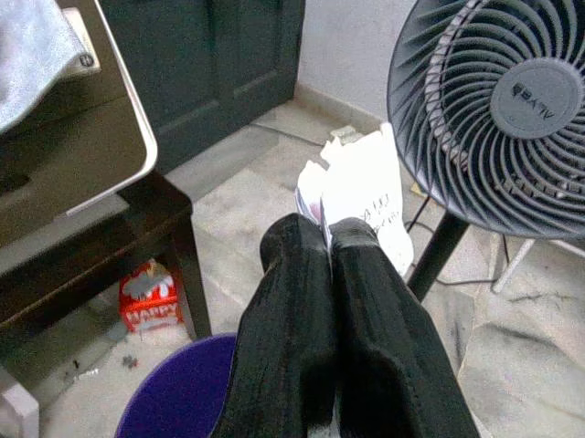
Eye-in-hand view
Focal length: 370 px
(1) How far away from the viewer does the spot at pixel (478, 70) sit, in inches? Say it as you would aloud.
Solution: twelve inches
(2) Checking: how far is the white wrapper at (361, 193) from my camera right now, in inches? Say it as you would aloud.
Solution: four inches
(3) the depth at the spot at pixel (526, 282), in inches? Say it as you would aloud.
Solution: thirty-nine inches
